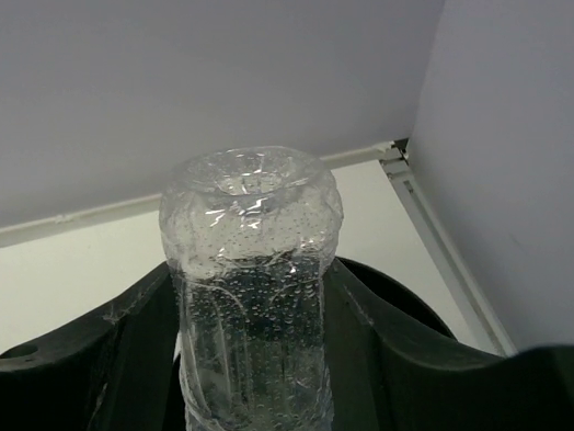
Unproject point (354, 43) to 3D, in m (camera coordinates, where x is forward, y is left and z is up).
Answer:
(0.543, -0.084, 0.215)

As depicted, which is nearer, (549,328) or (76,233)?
(549,328)

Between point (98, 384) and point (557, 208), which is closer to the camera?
point (98, 384)

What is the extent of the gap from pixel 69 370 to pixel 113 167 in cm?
57.1

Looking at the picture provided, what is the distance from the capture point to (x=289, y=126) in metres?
0.622

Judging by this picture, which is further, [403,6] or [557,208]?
[403,6]

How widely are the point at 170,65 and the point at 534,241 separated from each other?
447mm

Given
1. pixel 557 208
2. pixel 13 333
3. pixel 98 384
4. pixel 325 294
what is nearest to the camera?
pixel 98 384

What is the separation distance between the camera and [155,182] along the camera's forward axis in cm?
63.3

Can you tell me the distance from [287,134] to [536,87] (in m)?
0.319

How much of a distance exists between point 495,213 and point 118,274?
0.481 metres

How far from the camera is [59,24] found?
0.424 metres

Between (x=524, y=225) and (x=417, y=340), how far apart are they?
0.461 metres

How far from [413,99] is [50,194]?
1.778 ft

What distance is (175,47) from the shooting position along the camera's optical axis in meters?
0.481

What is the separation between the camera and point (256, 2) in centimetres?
46.7

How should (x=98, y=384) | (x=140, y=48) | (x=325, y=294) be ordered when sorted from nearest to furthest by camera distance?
(x=98, y=384)
(x=325, y=294)
(x=140, y=48)

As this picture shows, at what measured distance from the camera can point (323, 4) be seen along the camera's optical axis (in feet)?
1.614

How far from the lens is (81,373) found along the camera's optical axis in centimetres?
6.8

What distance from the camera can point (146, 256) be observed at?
58.2 centimetres

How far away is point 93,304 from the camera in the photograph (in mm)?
541

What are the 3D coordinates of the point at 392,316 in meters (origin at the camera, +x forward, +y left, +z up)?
(0.096, -0.023, -0.022)

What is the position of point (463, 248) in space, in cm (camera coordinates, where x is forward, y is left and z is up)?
(59.6, -23.9, -4.5)
